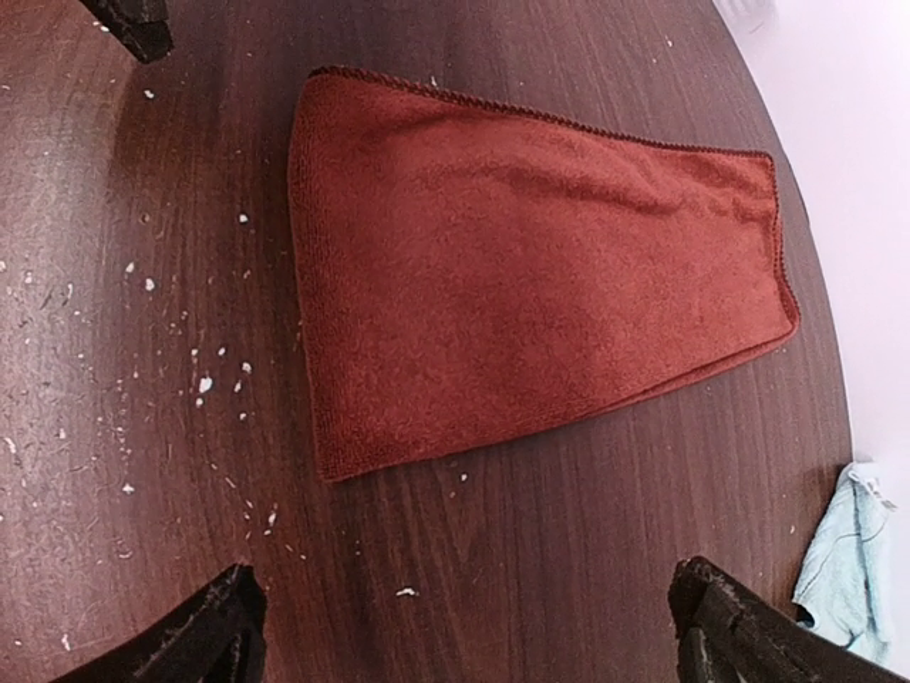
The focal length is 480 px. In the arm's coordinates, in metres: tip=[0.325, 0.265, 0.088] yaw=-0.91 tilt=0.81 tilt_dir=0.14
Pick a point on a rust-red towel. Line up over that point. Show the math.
Rust-red towel: pixel (516, 271)
Where the gripper would land: (368, 546)
Offset right in the image ≈ 0.054 m
Offset up in the image ≈ 0.105 m
Image right, in the arm's axes = (cos(yaw), sin(yaw)) = (cos(-0.91), sin(-0.91)) = (0.614, -0.790)
Image up, in the arm's axes = (-sin(yaw), cos(yaw)) = (0.790, 0.614)
Move = offset right × image right + offset up × image up = 0.054 × (0.614, -0.790) + 0.105 × (0.790, 0.614) = (0.116, 0.022) m
New position = tip + move = (0.325, 0.265) + (0.116, 0.022) = (0.441, 0.287) m
Length of the move = √(0.116² + 0.022²) = 0.118 m
Lined up before moving (within 0.02 m)? 0.118 ≥ 0.02, so no
